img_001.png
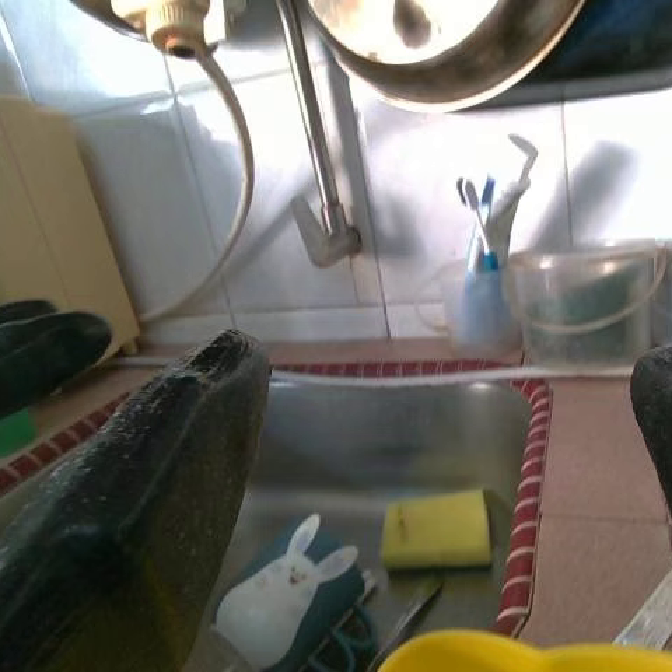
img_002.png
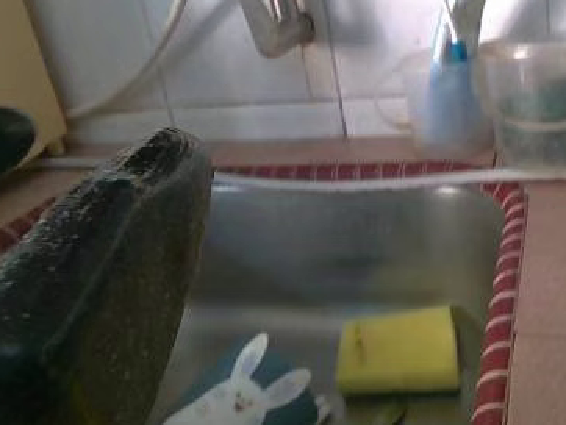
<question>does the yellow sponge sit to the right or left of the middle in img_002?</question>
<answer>right</answer>
